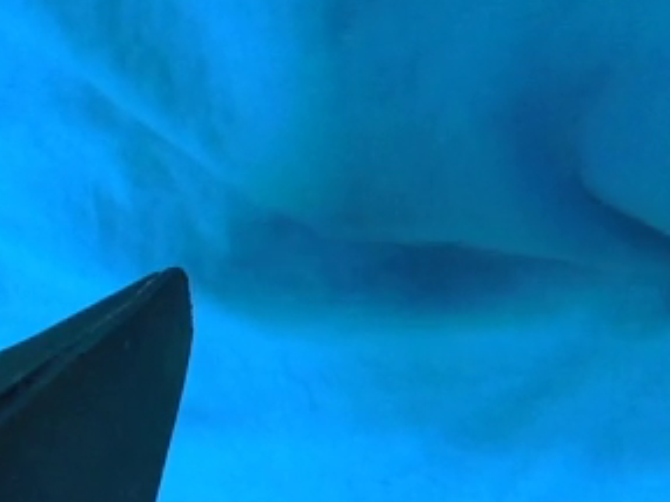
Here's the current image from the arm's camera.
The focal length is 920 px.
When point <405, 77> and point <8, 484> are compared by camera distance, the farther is point <405, 77>.
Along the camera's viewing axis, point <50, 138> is 163 millimeters out.
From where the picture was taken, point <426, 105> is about 139 millimeters away.
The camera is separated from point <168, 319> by 143 millimeters.
